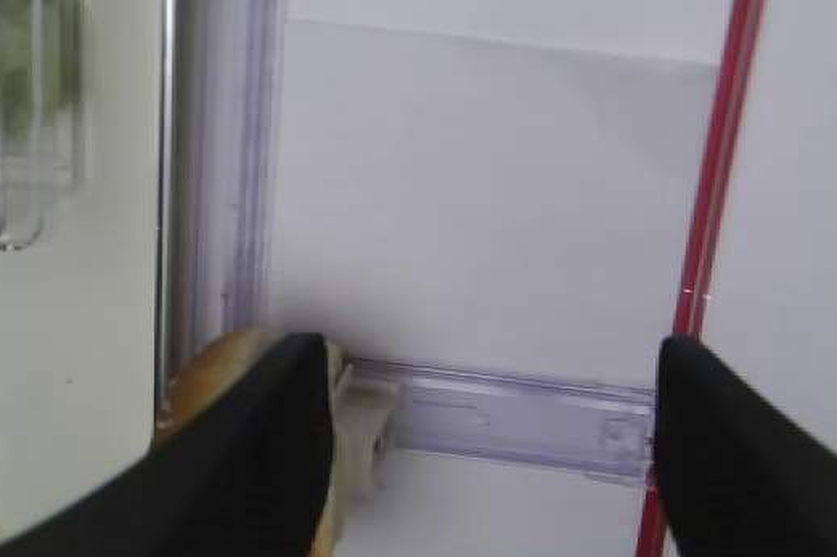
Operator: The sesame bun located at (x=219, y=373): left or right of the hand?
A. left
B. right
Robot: A.
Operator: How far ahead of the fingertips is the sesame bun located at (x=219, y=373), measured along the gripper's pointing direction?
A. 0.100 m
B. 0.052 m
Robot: A.
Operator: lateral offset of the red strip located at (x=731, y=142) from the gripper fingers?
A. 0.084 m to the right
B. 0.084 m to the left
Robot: A.
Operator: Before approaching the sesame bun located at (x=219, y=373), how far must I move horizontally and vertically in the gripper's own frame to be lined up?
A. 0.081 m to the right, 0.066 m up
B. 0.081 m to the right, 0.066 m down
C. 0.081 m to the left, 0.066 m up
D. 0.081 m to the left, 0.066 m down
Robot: D.
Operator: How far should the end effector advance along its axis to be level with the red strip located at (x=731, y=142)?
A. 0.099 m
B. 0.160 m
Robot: B.
